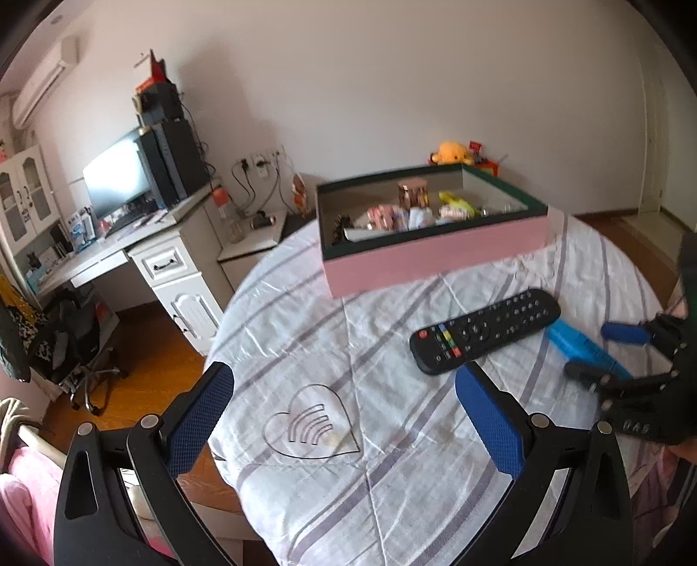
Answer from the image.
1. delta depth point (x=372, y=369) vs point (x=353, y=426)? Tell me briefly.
From the viewpoint, point (x=372, y=369) is farther than point (x=353, y=426) by approximately 0.036 m.
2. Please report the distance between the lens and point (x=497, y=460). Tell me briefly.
Looking through the camera, point (x=497, y=460) is about 0.062 m away.
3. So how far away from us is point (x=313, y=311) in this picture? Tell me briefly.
The z-distance from the camera to point (x=313, y=311) is 0.265 m.
